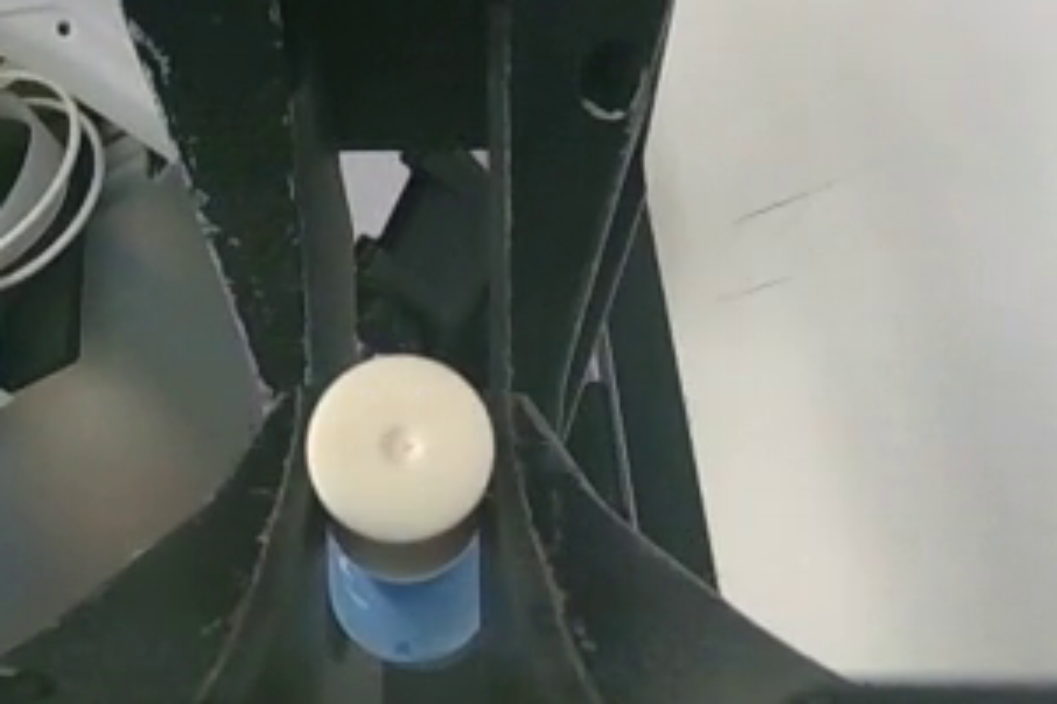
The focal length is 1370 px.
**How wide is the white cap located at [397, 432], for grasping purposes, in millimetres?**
15 millimetres

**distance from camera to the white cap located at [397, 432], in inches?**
4.3 inches

